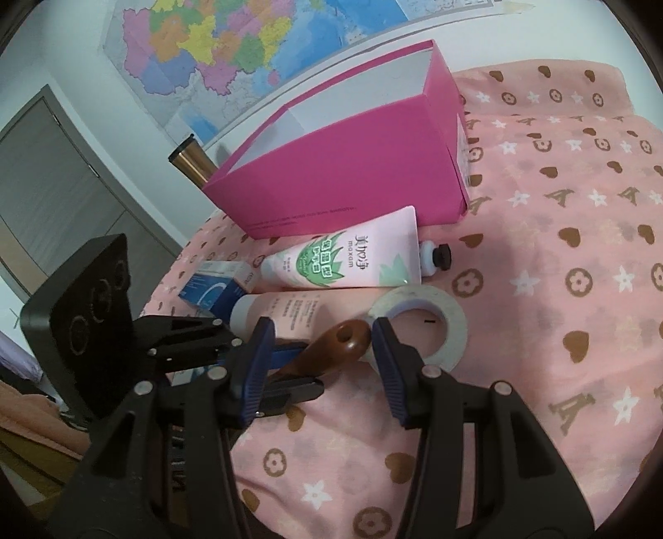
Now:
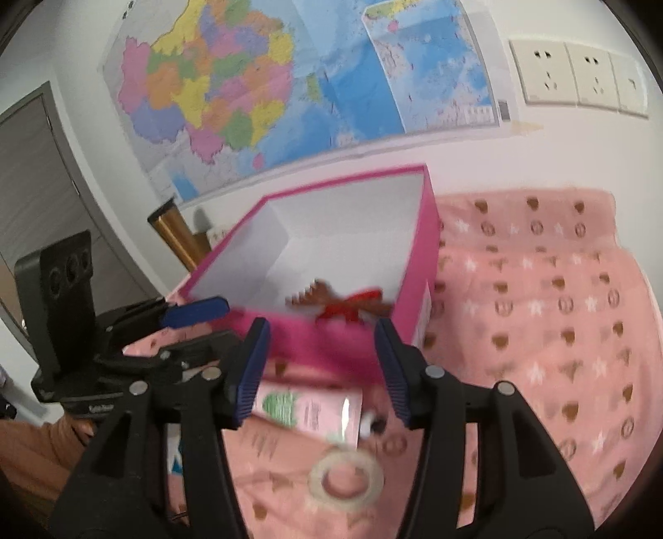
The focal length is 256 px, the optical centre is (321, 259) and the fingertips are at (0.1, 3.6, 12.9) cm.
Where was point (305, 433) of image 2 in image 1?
[351, 283]
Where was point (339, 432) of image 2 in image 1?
[395, 269]
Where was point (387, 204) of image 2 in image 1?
[404, 83]
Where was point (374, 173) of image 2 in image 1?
[385, 56]
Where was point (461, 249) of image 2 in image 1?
[488, 115]
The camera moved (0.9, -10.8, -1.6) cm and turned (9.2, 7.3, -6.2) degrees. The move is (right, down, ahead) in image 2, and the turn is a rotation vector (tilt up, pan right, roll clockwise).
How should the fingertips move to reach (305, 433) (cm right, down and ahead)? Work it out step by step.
In image 1: (351, 283)
Lens distortion: too large to triangulate
Estimated depth ≈ 18.4 cm
Right of the camera ≈ -1.4 cm
Down from the camera ≈ 15.1 cm
Offset = (right, down, depth) − fingertips = (-1.4, 15.1, 18.4) − (0.1, 3.6, 12.9) = (-1.5, 11.5, 5.5) cm
If I closed now, would that point be between the fingertips? no
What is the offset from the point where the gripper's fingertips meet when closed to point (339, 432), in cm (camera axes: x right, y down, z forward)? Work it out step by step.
In image 1: (395, 269)
Lens distortion: too large to triangulate
Estimated depth ≈ 17.2 cm
Right of the camera ≈ 1.5 cm
Down from the camera ≈ 14.0 cm
Offset = (right, down, depth) − fingertips = (1.5, 14.0, 17.2) − (0.1, 3.6, 12.9) = (1.4, 10.4, 4.3) cm
If I closed now, would that point be between the fingertips? no
